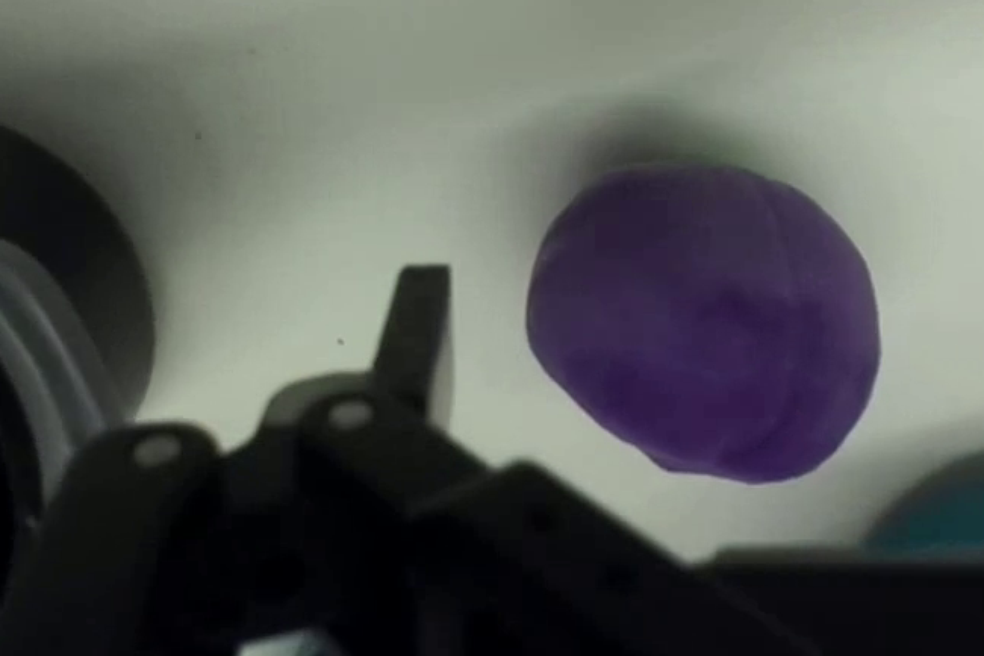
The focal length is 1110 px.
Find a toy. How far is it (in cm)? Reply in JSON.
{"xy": [704, 321], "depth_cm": 22.0}
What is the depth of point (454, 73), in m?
0.274
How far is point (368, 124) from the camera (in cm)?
27.8
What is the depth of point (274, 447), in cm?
11.7
